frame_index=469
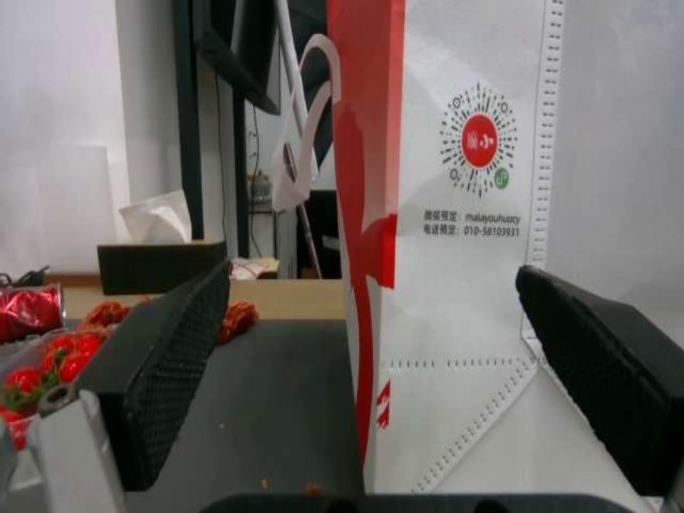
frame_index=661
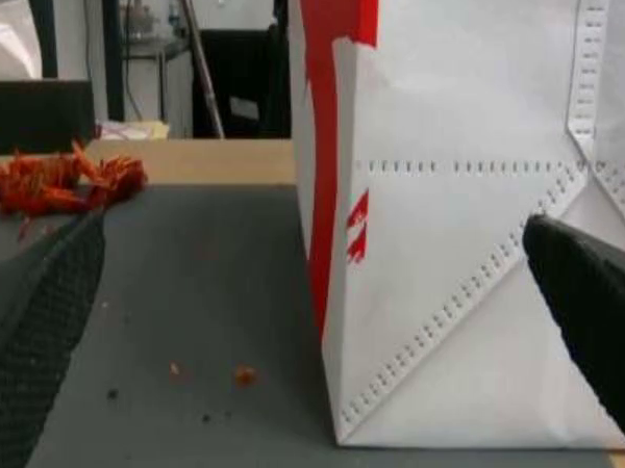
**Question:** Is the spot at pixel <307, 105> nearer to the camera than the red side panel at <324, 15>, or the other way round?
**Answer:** That would be the red side panel at <324, 15>.

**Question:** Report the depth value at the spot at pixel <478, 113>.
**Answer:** Looks like 7.2 inches.

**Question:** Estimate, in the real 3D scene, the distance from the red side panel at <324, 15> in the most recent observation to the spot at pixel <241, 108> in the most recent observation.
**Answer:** approx 98.1 inches

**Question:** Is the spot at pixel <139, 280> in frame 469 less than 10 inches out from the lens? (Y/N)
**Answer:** N.

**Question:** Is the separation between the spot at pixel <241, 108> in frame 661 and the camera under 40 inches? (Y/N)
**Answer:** N.

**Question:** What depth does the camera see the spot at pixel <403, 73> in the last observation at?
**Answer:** Its depth is about 7.0 inches.

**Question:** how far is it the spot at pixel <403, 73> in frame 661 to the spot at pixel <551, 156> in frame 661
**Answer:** Estimated: 2.3 inches.

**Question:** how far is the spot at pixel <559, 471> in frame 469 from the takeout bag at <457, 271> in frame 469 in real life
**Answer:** About 4.1 inches.

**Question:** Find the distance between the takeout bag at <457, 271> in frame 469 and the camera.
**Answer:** Somewhere near 7.2 inches.

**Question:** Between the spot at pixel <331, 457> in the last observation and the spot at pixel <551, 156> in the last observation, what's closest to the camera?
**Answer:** The spot at pixel <551, 156> in the last observation, it seems.

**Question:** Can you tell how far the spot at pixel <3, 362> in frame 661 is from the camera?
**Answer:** Estimated at 3.1 inches.

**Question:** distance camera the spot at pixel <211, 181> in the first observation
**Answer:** Somewhere near 41.3 inches.

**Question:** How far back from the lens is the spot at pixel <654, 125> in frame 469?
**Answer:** Approximately 6.5 inches.

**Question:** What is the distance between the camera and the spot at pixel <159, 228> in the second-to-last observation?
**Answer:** Looks like 28.6 inches.

